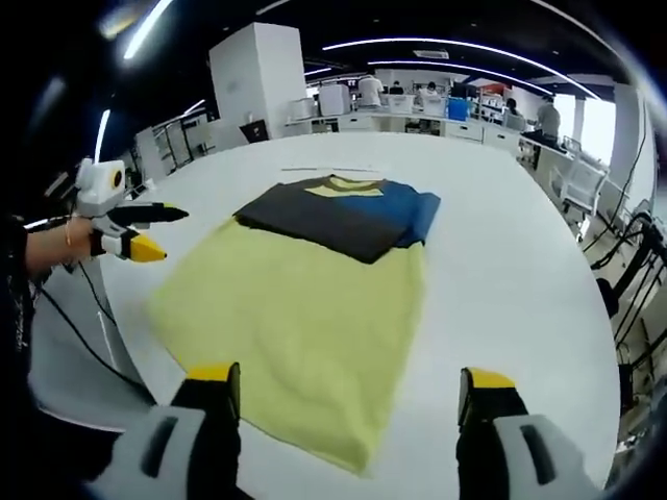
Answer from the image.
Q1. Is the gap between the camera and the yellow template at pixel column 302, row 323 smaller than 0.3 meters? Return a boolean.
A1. True

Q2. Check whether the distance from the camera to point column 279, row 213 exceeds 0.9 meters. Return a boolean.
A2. False

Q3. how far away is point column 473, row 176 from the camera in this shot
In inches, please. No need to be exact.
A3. 17 inches

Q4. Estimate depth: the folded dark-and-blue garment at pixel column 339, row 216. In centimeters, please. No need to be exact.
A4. 33 centimeters

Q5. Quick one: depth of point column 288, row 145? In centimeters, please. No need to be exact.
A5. 90 centimeters

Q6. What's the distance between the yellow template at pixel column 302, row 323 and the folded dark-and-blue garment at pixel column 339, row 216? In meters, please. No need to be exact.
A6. 0.19 meters

